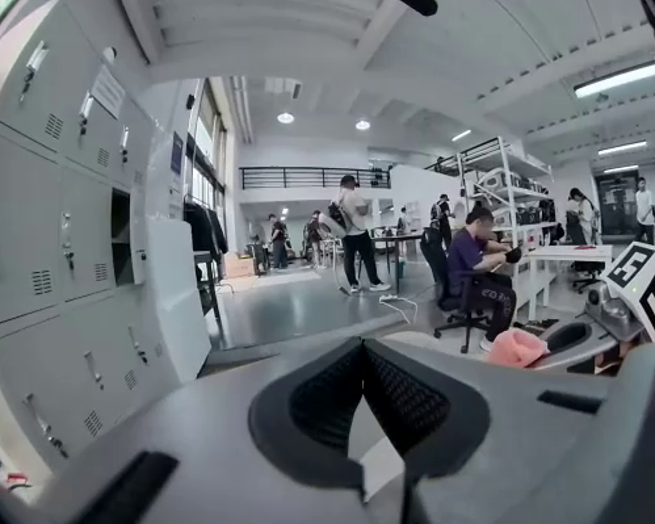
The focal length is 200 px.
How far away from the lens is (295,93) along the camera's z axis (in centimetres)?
392.7

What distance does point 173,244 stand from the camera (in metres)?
1.120

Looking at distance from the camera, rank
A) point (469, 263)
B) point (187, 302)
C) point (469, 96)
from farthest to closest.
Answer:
1. point (469, 96)
2. point (469, 263)
3. point (187, 302)

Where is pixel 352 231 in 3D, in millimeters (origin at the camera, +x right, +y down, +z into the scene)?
(316, -387, 2484)

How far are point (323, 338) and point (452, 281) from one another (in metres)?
1.194

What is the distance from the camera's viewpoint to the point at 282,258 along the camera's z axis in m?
5.511

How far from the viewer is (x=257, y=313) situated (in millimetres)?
2257

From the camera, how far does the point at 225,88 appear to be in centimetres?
322.4

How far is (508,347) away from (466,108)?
10.480ft

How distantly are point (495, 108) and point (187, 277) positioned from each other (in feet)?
12.675

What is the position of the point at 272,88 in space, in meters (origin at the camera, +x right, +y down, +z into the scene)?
(-1.546, -4.295, 3.903)

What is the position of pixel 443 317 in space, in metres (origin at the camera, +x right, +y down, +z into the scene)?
(1.228, 0.624, 1.890)

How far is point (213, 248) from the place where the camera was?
97.19 inches

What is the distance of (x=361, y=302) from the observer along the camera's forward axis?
87.60 inches

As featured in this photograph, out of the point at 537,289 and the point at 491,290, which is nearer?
the point at 491,290

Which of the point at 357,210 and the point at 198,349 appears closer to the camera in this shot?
the point at 198,349

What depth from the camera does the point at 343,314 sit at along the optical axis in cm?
197.2

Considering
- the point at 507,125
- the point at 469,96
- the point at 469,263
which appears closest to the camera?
the point at 469,263

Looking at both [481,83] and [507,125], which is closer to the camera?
[481,83]

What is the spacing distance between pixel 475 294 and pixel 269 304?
91.06 inches

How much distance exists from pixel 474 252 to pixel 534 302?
1031mm

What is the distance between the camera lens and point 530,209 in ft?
5.646

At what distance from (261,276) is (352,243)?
289.7 cm
